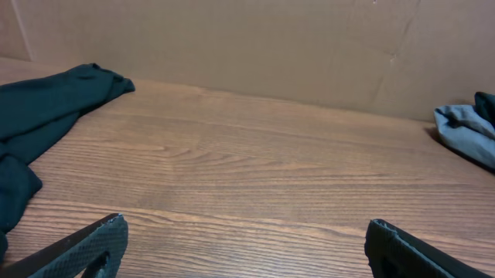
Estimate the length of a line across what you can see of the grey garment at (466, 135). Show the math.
Actual span ≈ 8.6 cm
Endpoints: (459, 150), (477, 115)
Span in the image = sqrt((477 - 459)^2 + (150 - 115)^2) = 39 px
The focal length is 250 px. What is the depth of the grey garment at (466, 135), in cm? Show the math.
Depth = focal length * actual span / span in the image = 250 * 8.6 / 39 = 55.1 cm
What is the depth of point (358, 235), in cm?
30.7
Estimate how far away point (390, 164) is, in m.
0.462
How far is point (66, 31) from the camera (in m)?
0.525
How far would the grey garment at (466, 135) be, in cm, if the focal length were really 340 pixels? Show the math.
Depth = focal length * actual span / span in the image = 340 * 8.6 / 39 = 75.0 cm
